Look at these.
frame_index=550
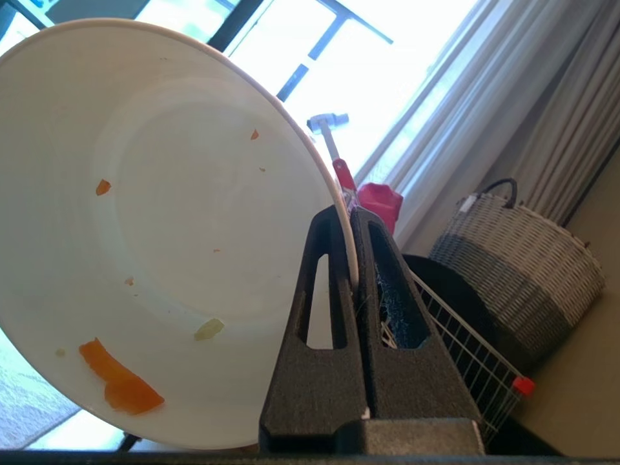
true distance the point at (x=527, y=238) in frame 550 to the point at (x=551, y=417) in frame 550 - 39.8 centimeters
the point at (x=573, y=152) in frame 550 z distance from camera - 125.1 centimeters
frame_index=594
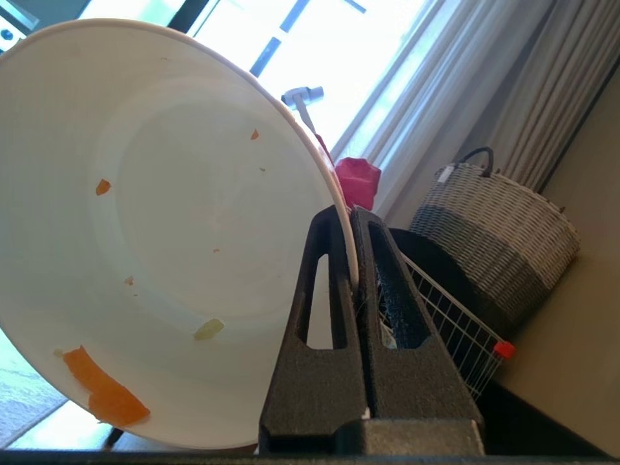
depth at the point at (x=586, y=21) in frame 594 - 124.8 centimeters
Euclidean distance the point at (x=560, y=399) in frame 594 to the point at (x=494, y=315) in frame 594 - 20.6 centimeters
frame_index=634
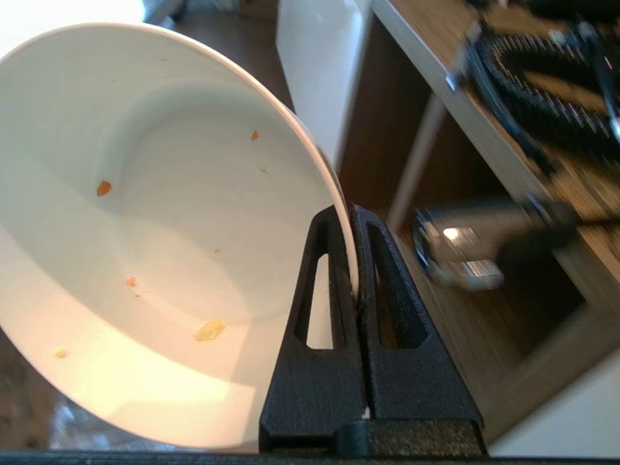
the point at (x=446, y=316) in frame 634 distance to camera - 34.1 centimeters
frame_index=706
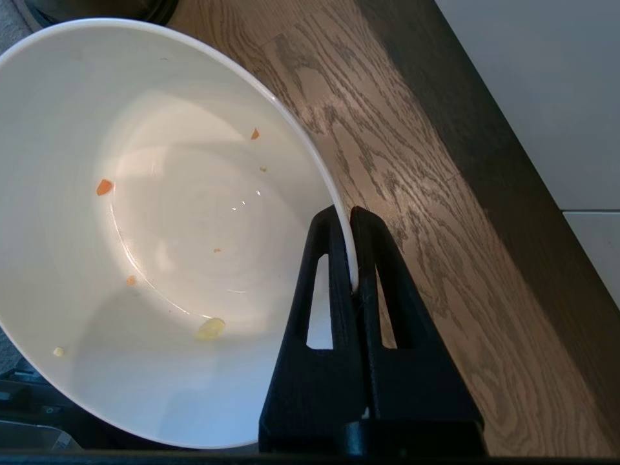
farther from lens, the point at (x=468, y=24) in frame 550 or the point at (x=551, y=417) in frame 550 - The point at (x=468, y=24) in frame 550
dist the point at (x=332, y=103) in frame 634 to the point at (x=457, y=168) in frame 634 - 28.1 centimeters
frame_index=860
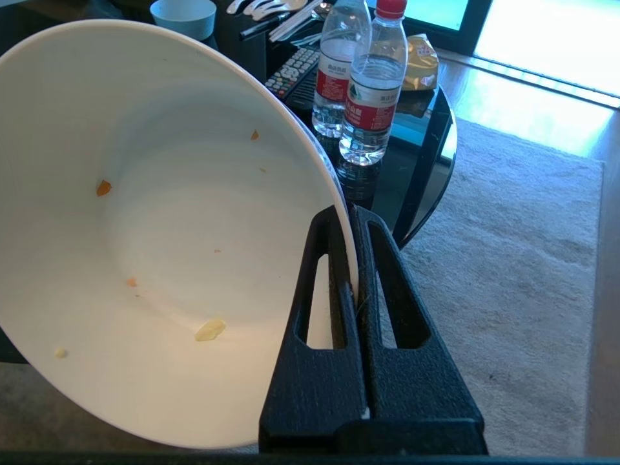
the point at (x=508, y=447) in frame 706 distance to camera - 60.8 centimeters
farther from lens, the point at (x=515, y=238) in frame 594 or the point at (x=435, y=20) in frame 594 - The point at (x=435, y=20) in frame 594
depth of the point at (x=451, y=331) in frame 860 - 91.4 centimeters
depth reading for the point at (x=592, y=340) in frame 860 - 92.3 centimeters
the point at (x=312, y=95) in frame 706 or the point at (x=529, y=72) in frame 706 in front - The point at (x=529, y=72) in frame 706
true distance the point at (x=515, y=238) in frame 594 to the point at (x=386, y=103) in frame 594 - 65.2 centimeters
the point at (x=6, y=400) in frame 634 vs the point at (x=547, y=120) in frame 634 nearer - The point at (x=547, y=120) in frame 634
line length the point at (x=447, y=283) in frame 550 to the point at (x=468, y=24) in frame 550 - 97.2 centimeters
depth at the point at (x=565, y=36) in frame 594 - 125.1 centimeters
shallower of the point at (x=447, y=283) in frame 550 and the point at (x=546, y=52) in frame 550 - The point at (x=447, y=283) in frame 550
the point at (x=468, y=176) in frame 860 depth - 128.2 centimeters
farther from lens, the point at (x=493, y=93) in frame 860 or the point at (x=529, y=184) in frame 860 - The point at (x=493, y=93) in frame 860
